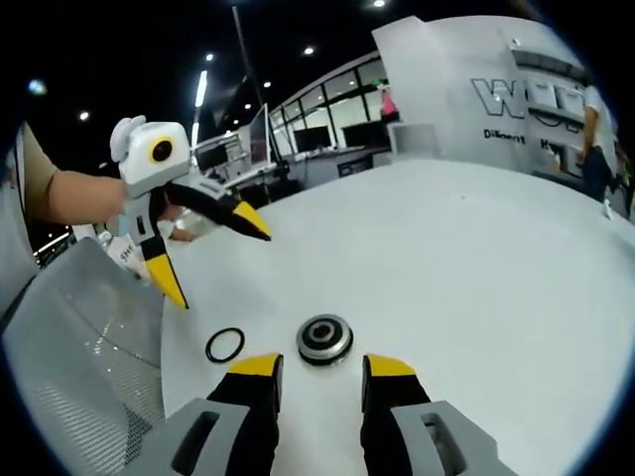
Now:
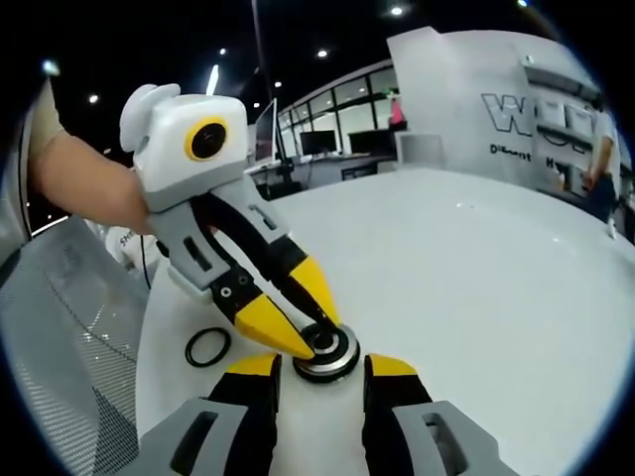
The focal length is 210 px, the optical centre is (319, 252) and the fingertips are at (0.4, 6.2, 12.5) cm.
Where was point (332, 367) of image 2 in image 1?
[330, 351]
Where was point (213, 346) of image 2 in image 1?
[230, 344]
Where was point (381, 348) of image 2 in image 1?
[379, 348]
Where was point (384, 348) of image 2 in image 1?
[382, 349]
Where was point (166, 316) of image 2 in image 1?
[183, 319]
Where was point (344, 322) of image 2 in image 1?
[339, 315]
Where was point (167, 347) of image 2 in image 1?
[188, 347]
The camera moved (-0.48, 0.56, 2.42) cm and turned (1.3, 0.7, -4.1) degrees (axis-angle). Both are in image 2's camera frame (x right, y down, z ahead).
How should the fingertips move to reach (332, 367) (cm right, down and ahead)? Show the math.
Same point in image 1: (330, 351)
Lens distortion: too large to triangulate
Depth by eye ≈ 10.8 cm
Right of the camera ≈ 0.7 cm
Down from the camera ≈ 6.6 cm
Offset = (right, down, depth) − fingertips = (0.7, 6.6, 10.8) − (0.4, 6.2, 12.5) = (0.3, 0.4, -1.7) cm
Between the fingers? yes
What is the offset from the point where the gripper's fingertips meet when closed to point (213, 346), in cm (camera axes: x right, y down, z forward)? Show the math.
Same point in image 1: (230, 344)
Lens distortion: too large to triangulate
Depth by eye ≈ 14.9 cm
Right of the camera ≈ -9.0 cm
Down from the camera ≈ 8.0 cm
Offset = (right, down, depth) − fingertips = (-9.0, 8.0, 14.9) − (0.4, 6.2, 12.5) = (-9.4, 1.8, 2.4) cm
Between the fingers? no
